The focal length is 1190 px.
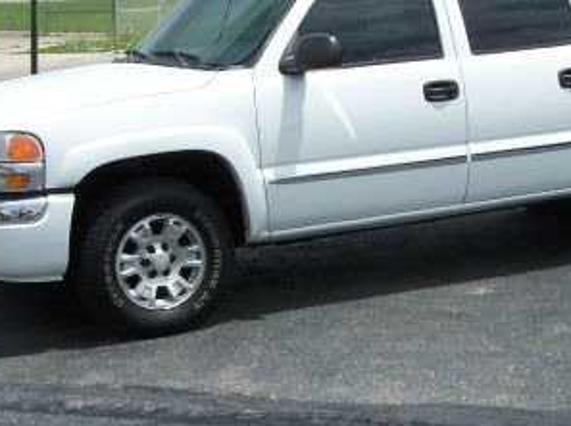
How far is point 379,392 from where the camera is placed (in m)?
5.15

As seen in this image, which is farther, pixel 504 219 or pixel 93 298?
pixel 504 219

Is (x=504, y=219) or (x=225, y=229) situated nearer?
(x=225, y=229)

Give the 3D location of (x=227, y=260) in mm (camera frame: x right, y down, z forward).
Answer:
(-295, 241, 6175)

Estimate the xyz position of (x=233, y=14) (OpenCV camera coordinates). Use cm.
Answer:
(-29, -112, 666)

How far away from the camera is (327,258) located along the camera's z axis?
778cm

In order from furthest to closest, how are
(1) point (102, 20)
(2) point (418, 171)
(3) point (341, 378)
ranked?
(1) point (102, 20), (2) point (418, 171), (3) point (341, 378)

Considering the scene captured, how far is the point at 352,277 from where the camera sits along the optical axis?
723cm

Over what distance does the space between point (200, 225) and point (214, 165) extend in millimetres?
329

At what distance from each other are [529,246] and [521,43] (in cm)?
166

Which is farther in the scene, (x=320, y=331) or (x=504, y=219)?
(x=504, y=219)

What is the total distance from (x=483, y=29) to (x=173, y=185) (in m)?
2.01

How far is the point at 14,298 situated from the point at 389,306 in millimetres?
2188

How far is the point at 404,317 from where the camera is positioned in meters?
6.28

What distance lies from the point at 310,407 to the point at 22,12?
7032cm

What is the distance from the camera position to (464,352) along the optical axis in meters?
5.63

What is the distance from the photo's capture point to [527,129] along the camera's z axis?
667 cm

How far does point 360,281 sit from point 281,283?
1.56 feet

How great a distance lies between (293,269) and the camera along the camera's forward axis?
751 centimetres

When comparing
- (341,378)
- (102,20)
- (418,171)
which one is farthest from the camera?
(102,20)

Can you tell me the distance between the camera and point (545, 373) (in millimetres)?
5272

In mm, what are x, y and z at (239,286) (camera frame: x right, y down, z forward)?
(-271, 437, 7117)

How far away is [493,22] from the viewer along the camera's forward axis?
6708mm
